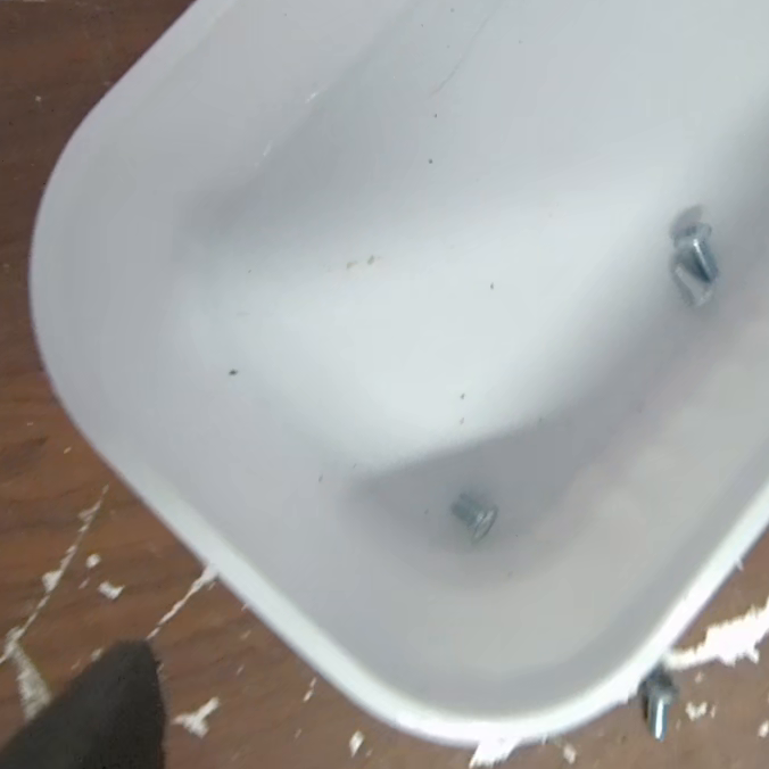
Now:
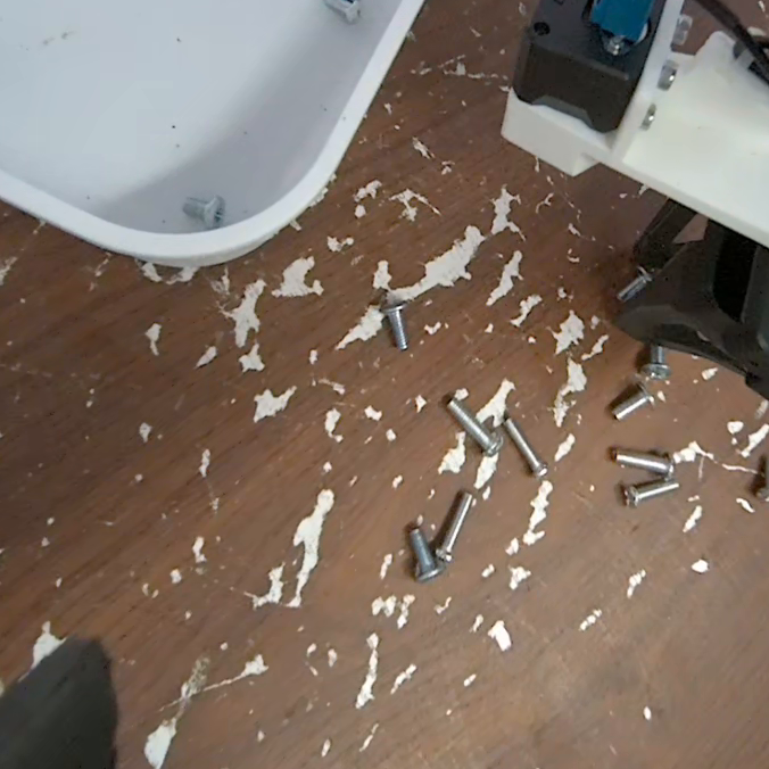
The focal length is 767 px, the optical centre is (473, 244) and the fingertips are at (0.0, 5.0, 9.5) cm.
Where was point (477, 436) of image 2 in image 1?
out of view
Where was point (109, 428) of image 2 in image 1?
[322, 729]
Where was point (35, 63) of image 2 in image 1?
[335, 288]
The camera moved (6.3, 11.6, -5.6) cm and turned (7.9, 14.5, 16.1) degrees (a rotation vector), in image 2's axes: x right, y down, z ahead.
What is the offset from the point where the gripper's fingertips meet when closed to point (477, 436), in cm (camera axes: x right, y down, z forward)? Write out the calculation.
Match in image 1: out of view, so can't triangulate
Depth ≈ 27.0 cm
Right of the camera ≈ 0.1 cm
Down from the camera ≈ 6.3 cm
Offset = (right, down, depth) - fingertips = (0.1, 6.3, 27.0) - (0.0, 5.0, 9.5) = (0.1, 1.3, 17.5) cm
Is that point where the fingertips would close? no
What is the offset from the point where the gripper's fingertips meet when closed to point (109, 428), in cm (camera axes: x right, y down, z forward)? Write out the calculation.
Match in image 1: (322, 729)
Lens distortion: small
With the camera's turn undone = (322, 729) rotated by (-7.9, -14.5, -16.1) degrees = (267, 990)
Disparity in y = 990 - 428 = 562 px
Pixels from centre = 990 - 244 = 746 px
Depth = (focal length · move down - pixels from centre · move ahead) / disparity = (767 · 11.6 - 746 · (-5.6)) / 562 = (8897.2 - (-4177.6)) / 562 = 13074.8 / 562 = 23.3 cm
Right of the camera ≈ -11.1 cm
Down from the camera ≈ 5.2 cm
Offset = (right, down, depth) - fingertips = (-11.1, 5.2, 23.3) - (0.0, 5.0, 9.5) = (-11.1, 0.2, 13.8) cm
Is that point where the fingertips would close? no
